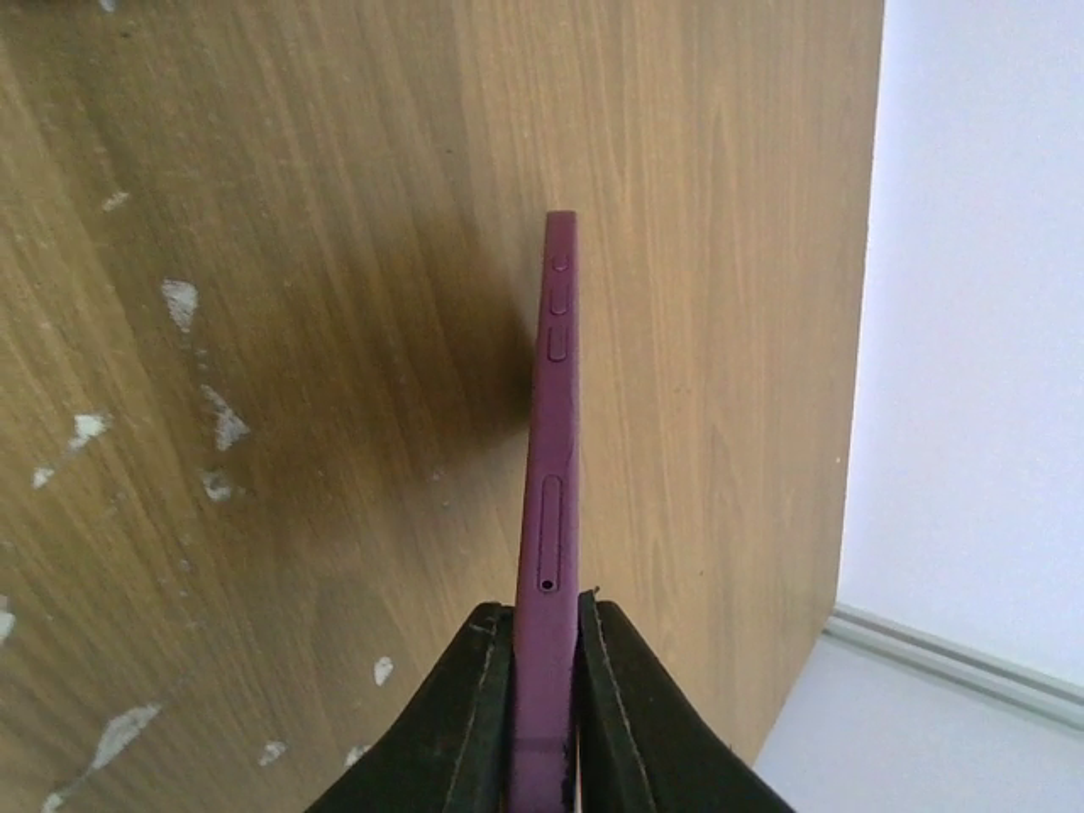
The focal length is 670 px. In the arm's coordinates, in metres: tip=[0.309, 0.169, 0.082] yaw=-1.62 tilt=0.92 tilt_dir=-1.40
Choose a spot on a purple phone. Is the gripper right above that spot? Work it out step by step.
Purple phone: pixel (554, 425)
Where the gripper would land: (278, 508)
Error right in the picture ≈ 0.019 m
Error up in the picture ≈ 0.025 m
Picture right, in the arm's axes = (cos(yaw), sin(yaw)) = (cos(-1.62), sin(-1.62)) = (-0.049, -0.999)
Picture up, in the arm's axes = (-sin(yaw), cos(yaw)) = (0.999, -0.049)
Move = error right × picture right + error up × picture up = 0.019 × (-0.049, -0.999) + 0.025 × (0.999, -0.049) = (0.024, -0.020) m
Goal = tip + move = (0.309, 0.169) + (0.024, -0.020) = (0.333, 0.149) m
Distance to move = √(0.024² + (-0.020)²) = 0.031 m
Lined up (within 0.02 m)? 0.031 ≥ 0.02, so no
